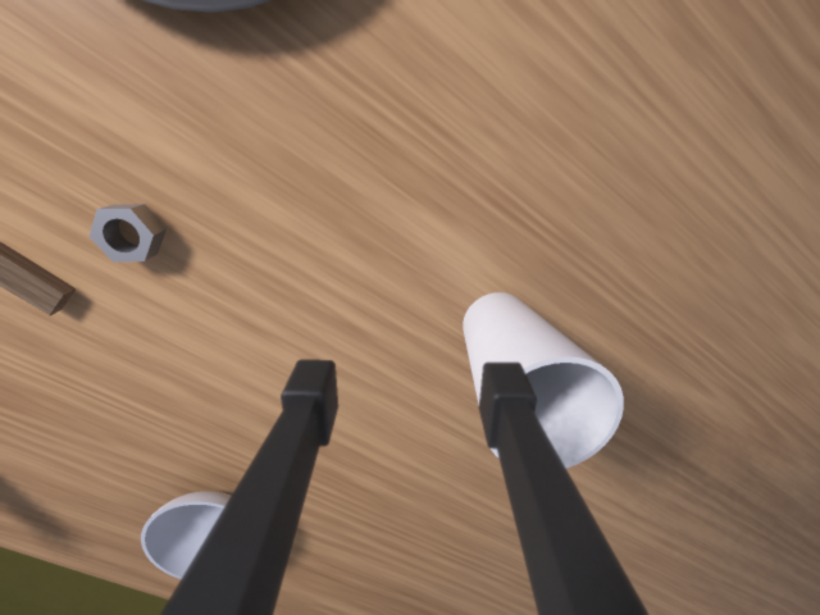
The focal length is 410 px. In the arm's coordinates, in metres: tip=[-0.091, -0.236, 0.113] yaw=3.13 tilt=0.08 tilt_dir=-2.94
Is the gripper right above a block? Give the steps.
Block: at (32, 282)
Where the gripper would land: (390, 230)
Error right in the image ~ -0.225 m
Error up in the image ~ -0.030 m
Image right, in the arm's axes = (cos(yaw), sin(yaw)) = (cos(3.13), sin(3.13)) = (-1.000, 0.012)
Image up, in the arm's axes = (-sin(yaw), cos(yaw)) = (-0.012, -1.000)
Move = error right * image right + error up * image up = -0.225 * (-1.000, 0.012) + (-0.030) * (-0.012, -1.000) = (0.225, 0.027) m
Goal = tip + move = (-0.091, -0.236) + (0.225, 0.027) = (0.134, -0.209) m
Distance to move = sqrt(0.225**2 + 0.027**2) = 0.227 m
Lined up (within 0.02 m)? 0.227 >= 0.02, so no
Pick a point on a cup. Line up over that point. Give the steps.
Cup: at (560, 388)
Where the gripper would land: (390, 230)
Error right in the image ~ 0.103 m
Error up in the image ~ -0.083 m
Image right, in the arm's axes = (cos(yaw), sin(yaw)) = (cos(3.13), sin(3.13)) = (-1.000, 0.012)
Image up, in the arm's axes = (-sin(yaw), cos(yaw)) = (-0.012, -1.000)
Move = error right * image right + error up * image up = 0.103 * (-1.000, 0.012) + (-0.083) * (-0.012, -1.000) = (-0.102, 0.084) m
Goal = tip + move = (-0.091, -0.236) + (-0.102, 0.084) = (-0.193, -0.152) m
Distance to move = sqrt((-0.102)**2 + 0.084**2) = 0.132 m
Lined up before the move (within 0.02 m)? 0.132 >= 0.02, so no
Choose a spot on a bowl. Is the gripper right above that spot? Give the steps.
Bowl: at (181, 529)
Where the gripper would land: (390, 230)
Error right in the image ~ -0.182 m
Error up in the image ~ -0.260 m
Image right, in the arm's axes = (cos(yaw), sin(yaw)) = (cos(3.13), sin(3.13)) = (-1.000, 0.012)
Image up, in the arm's axes = (-sin(yaw), cos(yaw)) = (-0.012, -1.000)
Move = error right * image right + error up * image up = -0.182 * (-1.000, 0.012) + (-0.260) * (-0.012, -1.000) = (0.185, 0.258) m
Goal = tip + move = (-0.091, -0.236) + (0.185, 0.258) = (0.094, 0.022) m
Distance to move = sqrt(0.185**2 + 0.258**2) = 0.317 m
Lined up (within 0.02 m)? 0.317 >= 0.02, so no
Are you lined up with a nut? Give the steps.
Nut: at (117, 241)
Where the gripper would land: (390, 230)
Error right in the image ~ -0.170 m
Error up in the image ~ -0.005 m
Image right, in the arm's axes = (cos(yaw), sin(yaw)) = (cos(3.13), sin(3.13)) = (-1.000, 0.012)
Image up, in the arm's axes = (-sin(yaw), cos(yaw)) = (-0.012, -1.000)
Move = error right * image right + error up * image up = -0.170 * (-1.000, 0.012) + (-0.005) * (-0.012, -1.000) = (0.170, 0.003) m
Goal = tip + move = (-0.091, -0.236) + (0.170, 0.003) = (0.079, -0.233) m
Distance to move = sqrt(0.170**2 + 0.003**2) = 0.170 m
Lined up (within 0.02 m)? 0.170 >= 0.02, so no
